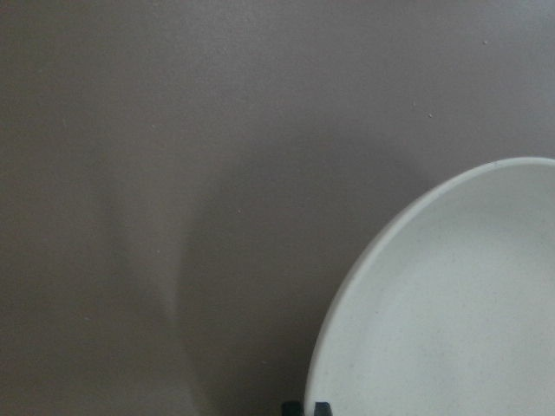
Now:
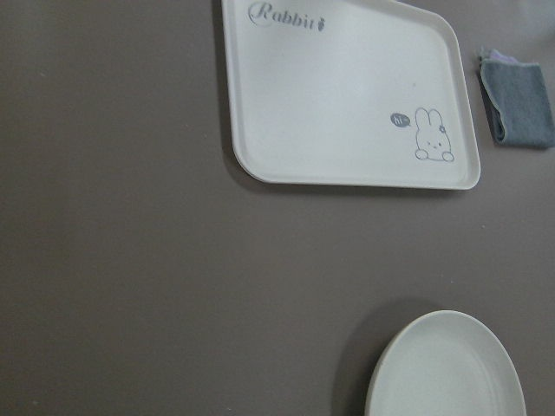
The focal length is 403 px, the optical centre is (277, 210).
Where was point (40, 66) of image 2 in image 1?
out of view
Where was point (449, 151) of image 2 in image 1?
out of view
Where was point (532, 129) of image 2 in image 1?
out of view
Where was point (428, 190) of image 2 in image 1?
out of view
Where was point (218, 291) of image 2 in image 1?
out of view
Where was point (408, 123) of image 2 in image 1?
out of view
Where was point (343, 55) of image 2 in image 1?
out of view
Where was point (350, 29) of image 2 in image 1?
out of view
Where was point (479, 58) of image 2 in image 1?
out of view
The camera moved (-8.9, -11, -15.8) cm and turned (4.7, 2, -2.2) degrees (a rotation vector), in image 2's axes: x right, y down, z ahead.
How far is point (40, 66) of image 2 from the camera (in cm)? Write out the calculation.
Match in image 1: out of view, so can't triangulate
Depth ≈ 30.3 cm
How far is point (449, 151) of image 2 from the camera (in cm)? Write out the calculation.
Match in image 1: out of view, so can't triangulate
Depth ≈ 47.5 cm
